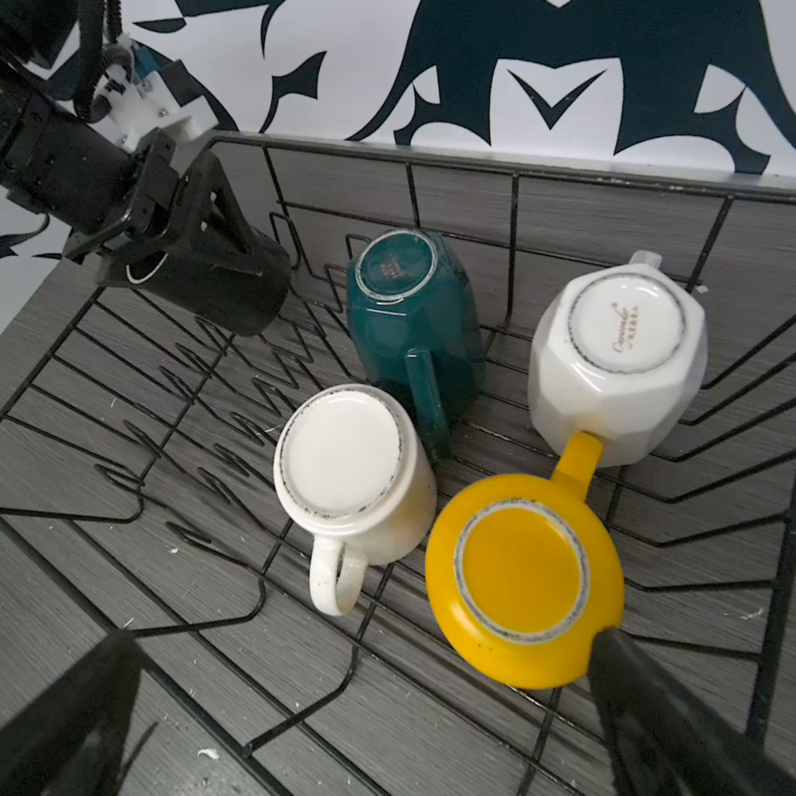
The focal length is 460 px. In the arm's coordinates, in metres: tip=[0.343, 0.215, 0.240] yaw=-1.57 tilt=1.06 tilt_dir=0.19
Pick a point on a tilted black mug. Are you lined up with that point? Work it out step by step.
Tilted black mug: pixel (228, 292)
Going straight down, the gripper lands at: (478, 681)
Gap right in the picture: about -0.143 m
Gap up in the picture: about 0.234 m
Picture right, in the arm's axes = (cos(yaw), sin(yaw)) = (cos(-1.57), sin(-1.57)) = (0.001, -1.000)
Picture up, in the arm's axes = (-sin(yaw), cos(yaw)) = (1.000, 0.001)
Move = gap right * picture right + gap up * picture up = -0.143 * (0.001, -1.000) + 0.234 * (1.000, 0.001) = (0.234, 0.143) m
Goal = tip + move = (0.343, 0.215) + (0.234, 0.143) = (0.577, 0.358) m
Length of the move = sqrt(0.234^2 + 0.143^2) = 0.274 m
Lined up (within 0.02 m)? 0.274 >= 0.02, so no
